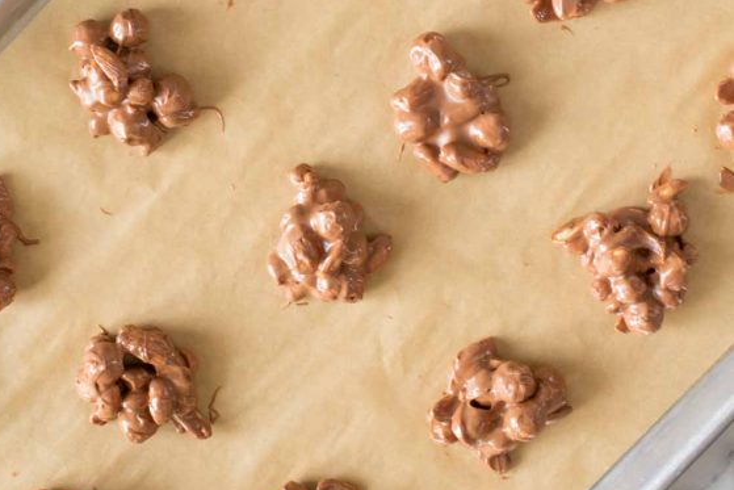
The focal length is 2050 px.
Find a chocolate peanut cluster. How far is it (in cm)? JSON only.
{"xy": [636, 255], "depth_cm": 67.1}
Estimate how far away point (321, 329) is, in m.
0.68
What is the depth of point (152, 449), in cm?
68.6
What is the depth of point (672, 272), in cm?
66.7
